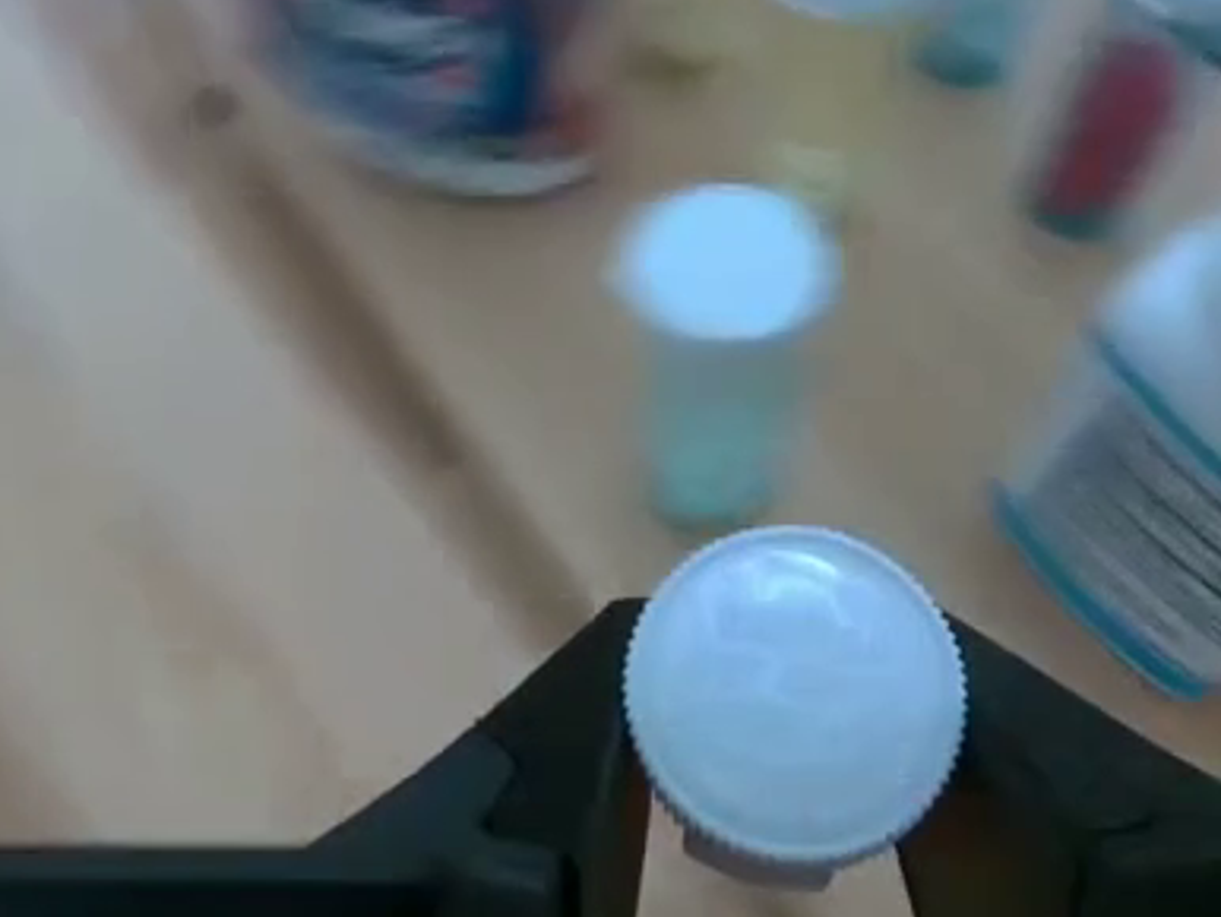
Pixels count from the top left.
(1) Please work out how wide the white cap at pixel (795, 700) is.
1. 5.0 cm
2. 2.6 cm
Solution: 2
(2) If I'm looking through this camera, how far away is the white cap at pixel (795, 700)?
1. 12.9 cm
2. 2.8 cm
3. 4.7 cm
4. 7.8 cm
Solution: 4
